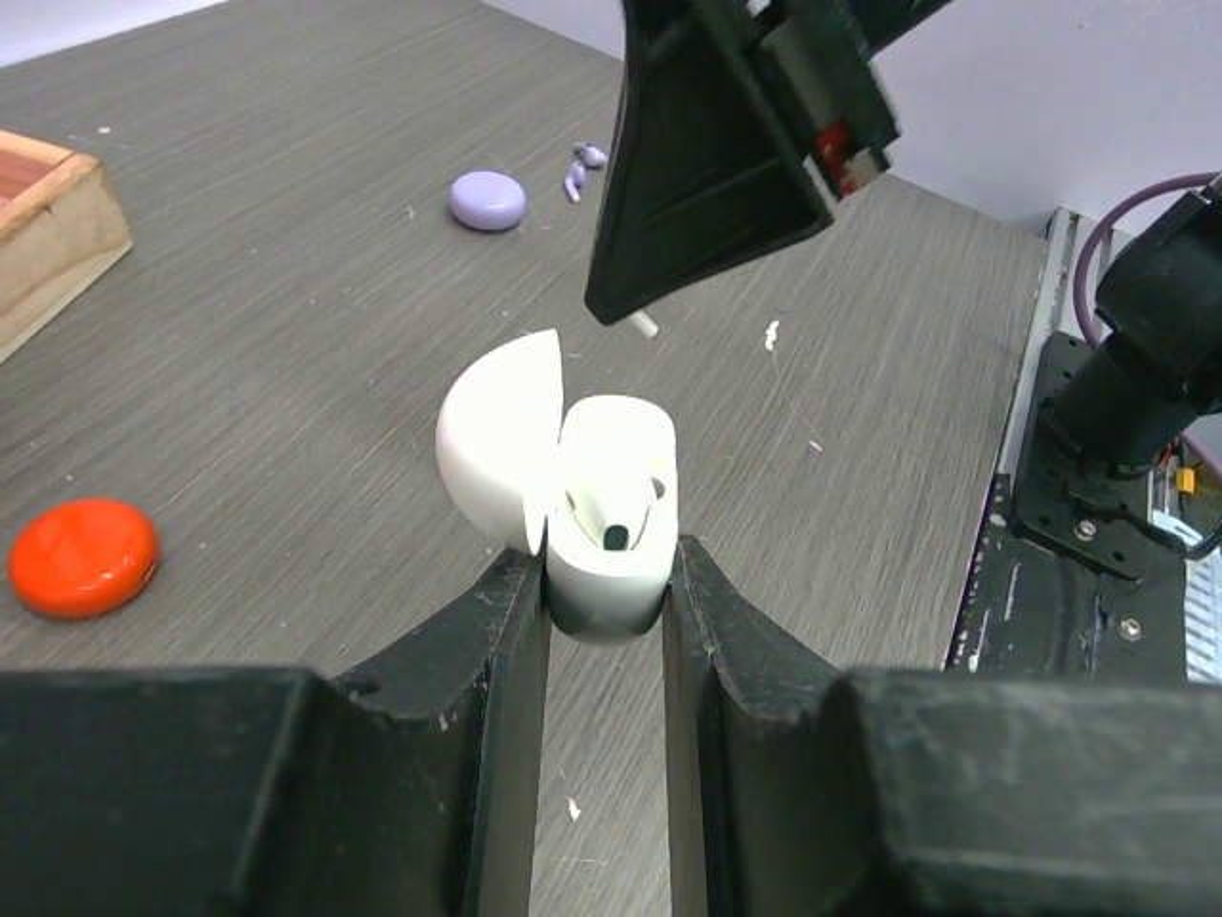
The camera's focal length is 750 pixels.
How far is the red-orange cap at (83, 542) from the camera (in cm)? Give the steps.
Physical span: about 4.7 cm
Edges: (83, 501), (83, 618)
Apparent span = 618 - 501 = 117 px
Depth = focal length * physical span / apparent span = 750 * 4.7 / 117 = 30.1 cm
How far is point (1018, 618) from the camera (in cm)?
36.2
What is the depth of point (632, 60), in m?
0.179
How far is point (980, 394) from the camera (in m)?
0.469
